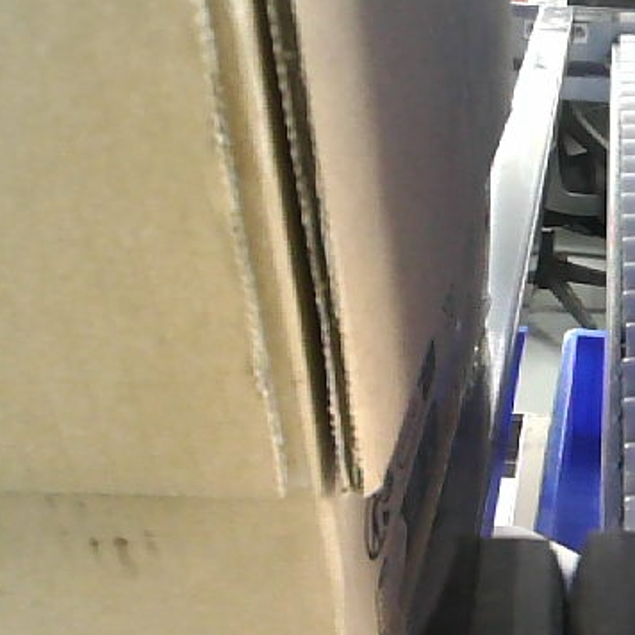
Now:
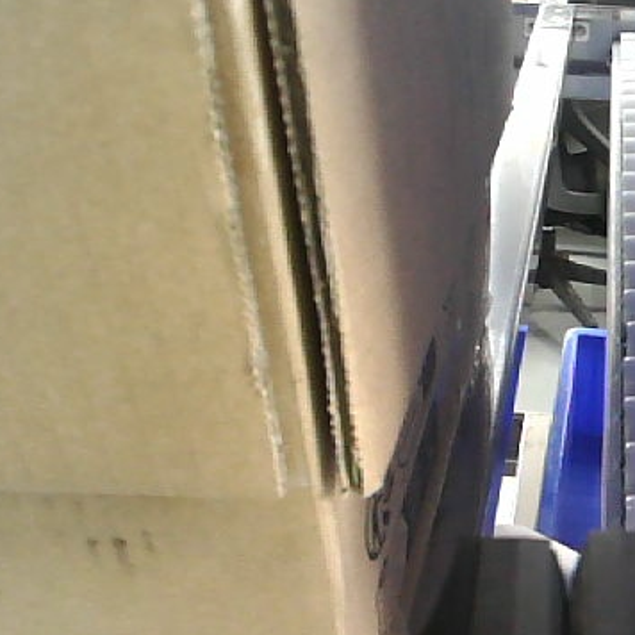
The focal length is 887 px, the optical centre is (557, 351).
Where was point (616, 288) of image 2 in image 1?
[615, 289]
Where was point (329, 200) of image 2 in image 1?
[330, 203]
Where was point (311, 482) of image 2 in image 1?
[311, 482]
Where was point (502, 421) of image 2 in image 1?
[501, 422]
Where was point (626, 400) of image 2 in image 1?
[625, 401]
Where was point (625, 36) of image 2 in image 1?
[624, 38]
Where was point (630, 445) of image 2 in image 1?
[629, 445]
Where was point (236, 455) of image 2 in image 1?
[237, 455]
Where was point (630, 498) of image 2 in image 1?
[629, 499]
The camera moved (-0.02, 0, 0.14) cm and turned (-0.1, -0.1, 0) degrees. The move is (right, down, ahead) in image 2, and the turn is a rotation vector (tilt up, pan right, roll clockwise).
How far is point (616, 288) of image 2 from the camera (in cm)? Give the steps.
Match in image 1: (615, 289)
Lens distortion: small
Corrected for the turn = (615, 289) rotated by (0.1, 0.1, 0) degrees = (617, 287)
Parallax in x = 617 - 616 = 1 px, too small to triangulate
Depth ≈ 58.4 cm
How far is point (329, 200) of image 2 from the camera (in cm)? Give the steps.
Match in image 1: (330, 203)
Lens distortion: small
Corrected for the turn = (330, 203) rotated by (0.1, 0.1, 0) degrees = (332, 201)
Parallax in x = 332 - 329 = 3 px, too small to triangulate
Depth ≈ 15.2 cm
